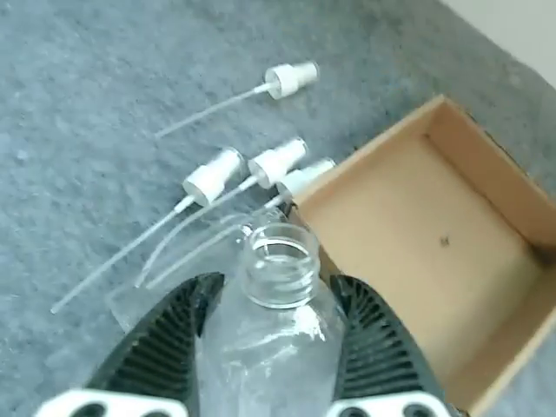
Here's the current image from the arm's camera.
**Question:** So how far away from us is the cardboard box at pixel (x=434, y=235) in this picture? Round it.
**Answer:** Depth: 29 cm.

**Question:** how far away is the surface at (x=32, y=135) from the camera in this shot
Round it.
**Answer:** That's 26 cm.

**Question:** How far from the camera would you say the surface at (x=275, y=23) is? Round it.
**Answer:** Roughly 34 cm.

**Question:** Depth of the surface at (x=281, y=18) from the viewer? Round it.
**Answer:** It's roughly 34 cm from the lens.

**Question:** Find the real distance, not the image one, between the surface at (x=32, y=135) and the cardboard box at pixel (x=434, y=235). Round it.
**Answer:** Looks like 29 cm.

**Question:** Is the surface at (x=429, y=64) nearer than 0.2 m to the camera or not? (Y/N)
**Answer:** N

